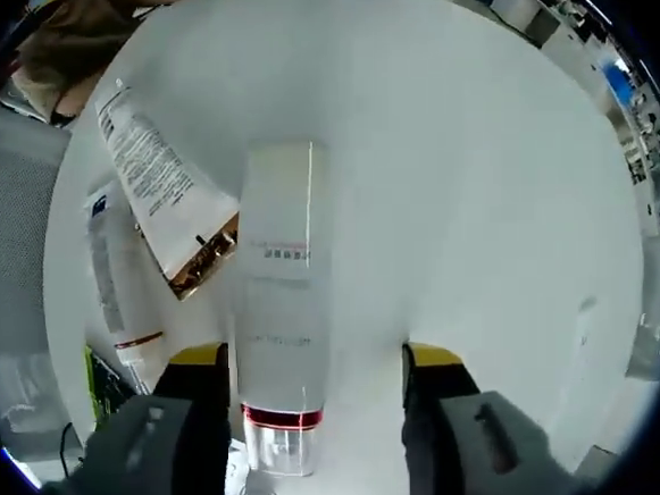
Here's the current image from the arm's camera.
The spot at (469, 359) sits 4.8 in from the camera.
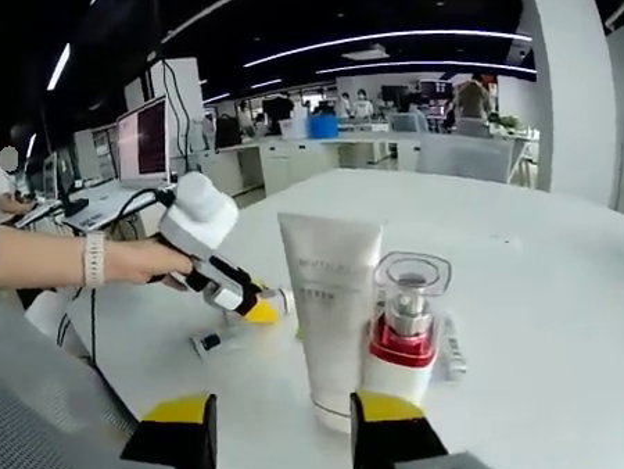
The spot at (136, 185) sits 29.4 in from the camera.
